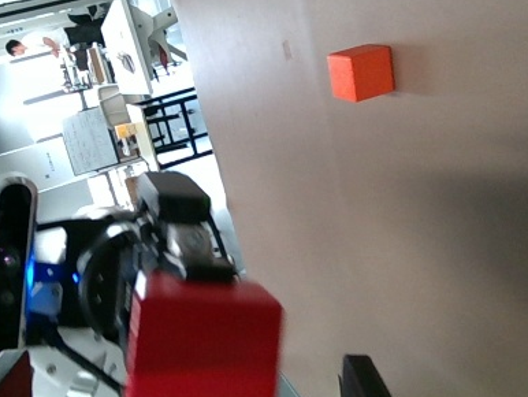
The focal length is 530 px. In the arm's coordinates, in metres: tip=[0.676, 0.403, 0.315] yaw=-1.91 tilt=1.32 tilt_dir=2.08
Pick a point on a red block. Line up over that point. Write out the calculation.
Red block: pixel (200, 364)
Where the gripper would land: right of the image
Error right in the image: about -0.016 m
Error up in the image: about -0.053 m
Image right, in the arm's axes = (cos(yaw), sin(yaw)) = (cos(-1.91), sin(-1.91)) = (-0.333, -0.943)
Image up, in the arm's axes = (-sin(yaw), cos(yaw)) = (0.943, -0.333)
Move = error right * image right + error up * image up = -0.016 * (-0.333, -0.943) + (-0.053) * (0.943, -0.333) = (-0.045, 0.033) m
Target = tip + move = (0.676, 0.403) + (-0.045, 0.033) = (0.631, 0.436) m
Length of the move = sqrt((-0.045)^2 + 0.033^2) = 0.056 m
Lined up already (within 0.02 m)? 0.056 >= 0.02, so no
